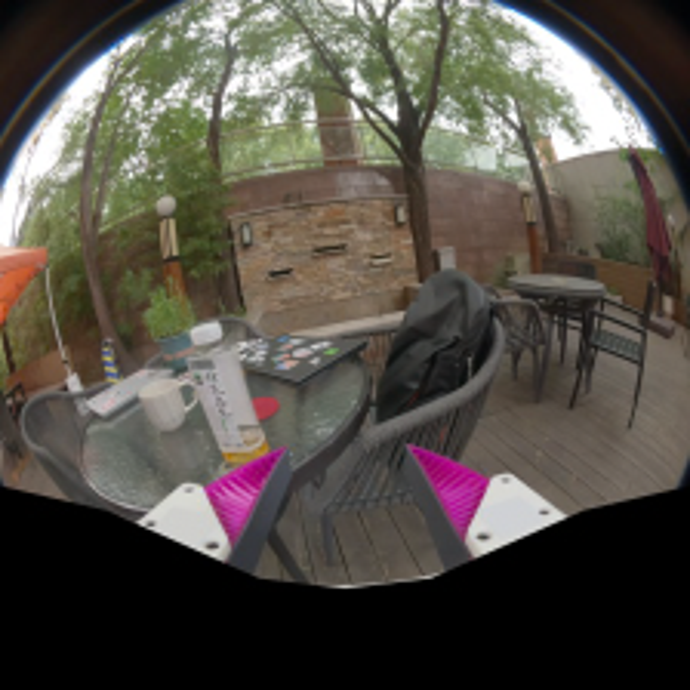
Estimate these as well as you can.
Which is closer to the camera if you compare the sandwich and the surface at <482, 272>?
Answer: Can't see any sandwich
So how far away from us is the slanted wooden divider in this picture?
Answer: No slanted wooden divider visible
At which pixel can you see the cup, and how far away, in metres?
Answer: <164, 401>, 0.39 m
